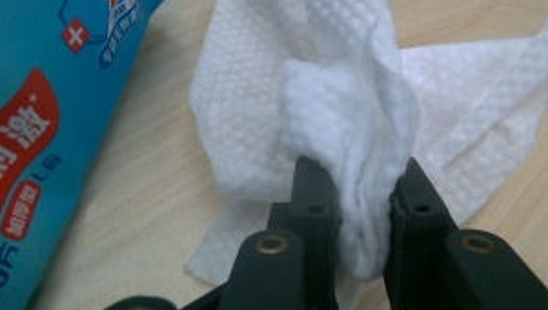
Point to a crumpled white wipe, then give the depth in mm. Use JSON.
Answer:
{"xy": [357, 75], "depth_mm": 103}

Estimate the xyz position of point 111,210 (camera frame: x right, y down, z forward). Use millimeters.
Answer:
(-45, 15, 115)

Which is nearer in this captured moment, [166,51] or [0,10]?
[0,10]

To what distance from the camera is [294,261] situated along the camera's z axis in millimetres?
64

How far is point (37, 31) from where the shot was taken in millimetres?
89

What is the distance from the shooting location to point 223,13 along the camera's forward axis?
13.1cm

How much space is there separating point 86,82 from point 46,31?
0.017m

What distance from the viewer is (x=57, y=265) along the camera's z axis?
107mm

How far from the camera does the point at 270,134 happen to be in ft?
0.354

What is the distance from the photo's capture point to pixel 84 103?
106 mm

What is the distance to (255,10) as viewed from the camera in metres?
0.129

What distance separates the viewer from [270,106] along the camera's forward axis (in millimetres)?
116

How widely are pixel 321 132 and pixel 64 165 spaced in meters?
0.064

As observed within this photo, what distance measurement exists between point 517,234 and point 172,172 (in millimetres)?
115

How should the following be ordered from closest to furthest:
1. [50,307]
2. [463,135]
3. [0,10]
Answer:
[0,10] → [50,307] → [463,135]

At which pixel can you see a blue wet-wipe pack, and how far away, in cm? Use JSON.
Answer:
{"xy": [11, 121], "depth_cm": 8.8}

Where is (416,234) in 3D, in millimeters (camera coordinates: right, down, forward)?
(26, 15, 71)

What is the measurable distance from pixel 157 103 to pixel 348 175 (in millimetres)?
73

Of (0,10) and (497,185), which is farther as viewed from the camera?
(497,185)
